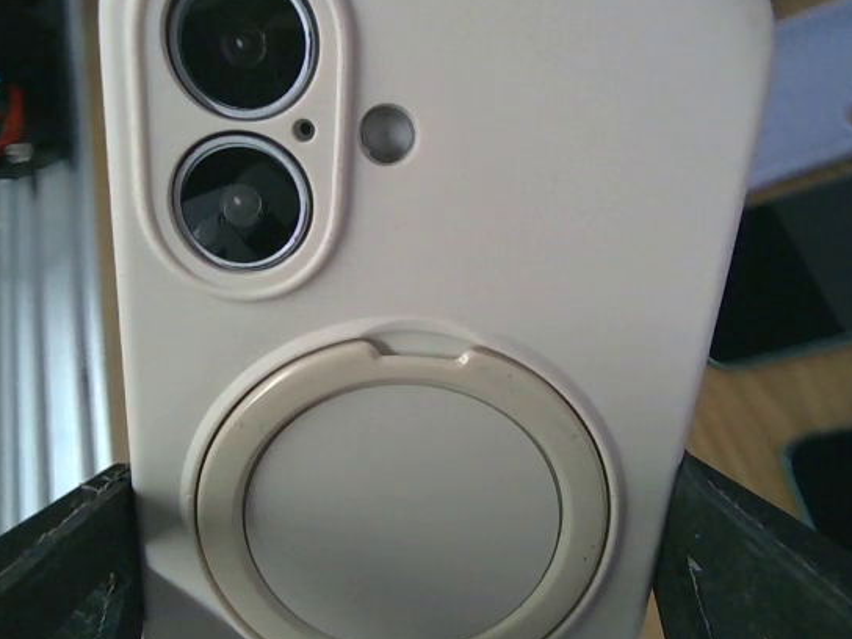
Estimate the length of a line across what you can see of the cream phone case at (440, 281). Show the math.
Actual span ≈ 7.4 cm
Endpoints: (118, 281), (722, 281)
Apparent span = 722 - 118 = 604 px
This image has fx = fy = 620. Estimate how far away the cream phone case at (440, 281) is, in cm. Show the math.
Depth = focal length · actual span / apparent span = 620 · 7.4 / 604 = 7.6 cm
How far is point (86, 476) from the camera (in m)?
0.338
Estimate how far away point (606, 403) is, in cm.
7.8
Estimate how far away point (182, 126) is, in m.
0.068
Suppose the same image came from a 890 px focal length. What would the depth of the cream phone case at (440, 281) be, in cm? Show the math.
Depth = focal length · actual span / apparent span = 890 · 7.4 / 604 = 10.9 cm
